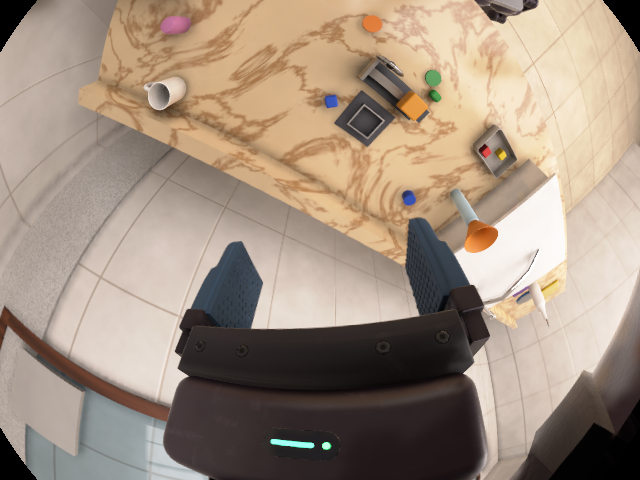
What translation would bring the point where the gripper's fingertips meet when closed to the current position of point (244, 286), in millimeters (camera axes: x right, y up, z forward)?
(-47, -18, -10)

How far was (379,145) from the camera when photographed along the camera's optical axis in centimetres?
51.1

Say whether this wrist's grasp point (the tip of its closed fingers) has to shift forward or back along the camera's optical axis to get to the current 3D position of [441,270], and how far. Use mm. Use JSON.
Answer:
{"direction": "back", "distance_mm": 51}

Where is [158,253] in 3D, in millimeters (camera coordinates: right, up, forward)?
(-644, -54, 729)

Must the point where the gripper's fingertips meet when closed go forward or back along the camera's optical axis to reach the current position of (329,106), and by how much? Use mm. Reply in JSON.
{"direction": "forward", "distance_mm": 291}

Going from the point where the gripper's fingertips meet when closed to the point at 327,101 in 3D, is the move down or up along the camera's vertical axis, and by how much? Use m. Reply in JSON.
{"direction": "up", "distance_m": 0.304}

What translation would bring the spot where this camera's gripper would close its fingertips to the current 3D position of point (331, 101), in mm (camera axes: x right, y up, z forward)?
(20, 304, 282)

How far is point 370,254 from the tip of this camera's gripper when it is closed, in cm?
151.7

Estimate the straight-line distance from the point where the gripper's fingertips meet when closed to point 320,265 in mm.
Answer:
1115

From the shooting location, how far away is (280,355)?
0.196 feet

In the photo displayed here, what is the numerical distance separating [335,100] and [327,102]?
18 mm

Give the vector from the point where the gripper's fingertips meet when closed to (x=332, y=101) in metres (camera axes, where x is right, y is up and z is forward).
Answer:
(0.022, 0.304, 0.282)

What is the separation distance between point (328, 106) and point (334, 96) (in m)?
0.03

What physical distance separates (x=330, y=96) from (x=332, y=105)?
0.82 inches

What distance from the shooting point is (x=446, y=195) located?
1.990 feet

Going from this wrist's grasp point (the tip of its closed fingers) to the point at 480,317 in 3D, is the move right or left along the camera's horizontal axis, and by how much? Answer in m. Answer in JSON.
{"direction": "right", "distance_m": 0.051}

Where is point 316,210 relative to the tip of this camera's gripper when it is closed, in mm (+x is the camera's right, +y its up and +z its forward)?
(-13, 85, 445)

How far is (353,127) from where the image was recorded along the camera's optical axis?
1.509 ft

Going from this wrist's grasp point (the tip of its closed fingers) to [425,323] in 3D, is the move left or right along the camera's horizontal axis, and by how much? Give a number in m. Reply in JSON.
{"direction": "right", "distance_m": 0.027}

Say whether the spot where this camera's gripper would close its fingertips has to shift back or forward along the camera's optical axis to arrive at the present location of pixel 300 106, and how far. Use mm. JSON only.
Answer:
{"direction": "forward", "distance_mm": 315}
